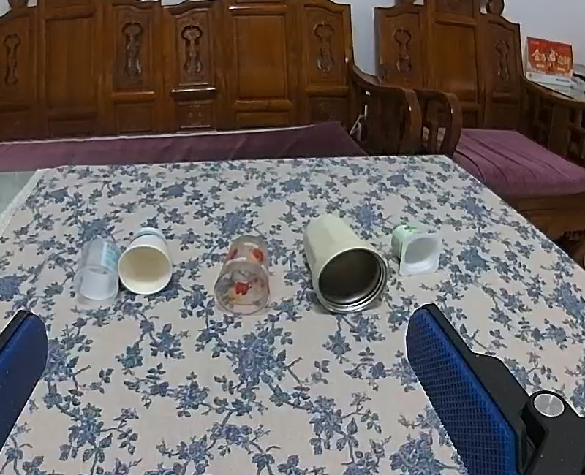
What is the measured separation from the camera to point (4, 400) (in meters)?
0.084

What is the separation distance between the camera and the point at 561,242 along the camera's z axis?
54.11 inches

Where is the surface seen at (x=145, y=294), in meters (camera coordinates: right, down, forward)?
(-0.190, 0.078, 0.565)

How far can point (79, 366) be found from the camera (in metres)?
0.439

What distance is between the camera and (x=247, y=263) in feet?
1.773

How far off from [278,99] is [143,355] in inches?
50.90

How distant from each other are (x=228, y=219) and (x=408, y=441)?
483mm

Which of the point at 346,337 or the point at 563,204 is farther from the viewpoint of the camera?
the point at 563,204

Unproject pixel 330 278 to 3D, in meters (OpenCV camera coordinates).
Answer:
(0.048, 0.051, 0.567)

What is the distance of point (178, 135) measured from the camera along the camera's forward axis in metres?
1.493

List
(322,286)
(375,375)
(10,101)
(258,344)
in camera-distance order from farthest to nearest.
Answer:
(10,101) > (322,286) > (258,344) > (375,375)

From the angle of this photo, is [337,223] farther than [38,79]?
No

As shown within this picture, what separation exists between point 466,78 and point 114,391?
1.751m

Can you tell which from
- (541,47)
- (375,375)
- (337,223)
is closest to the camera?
(375,375)

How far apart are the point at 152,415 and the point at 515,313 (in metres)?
0.472

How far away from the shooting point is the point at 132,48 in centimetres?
144.3

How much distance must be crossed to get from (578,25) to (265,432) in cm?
226.4

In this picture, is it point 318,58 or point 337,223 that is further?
point 318,58

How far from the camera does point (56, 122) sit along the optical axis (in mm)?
1464

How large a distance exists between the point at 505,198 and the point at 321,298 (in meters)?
0.909

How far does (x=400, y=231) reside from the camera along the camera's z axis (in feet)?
2.133

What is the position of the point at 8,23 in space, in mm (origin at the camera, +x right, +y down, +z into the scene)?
(-1066, -803, 1313)

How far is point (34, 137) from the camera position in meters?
1.468
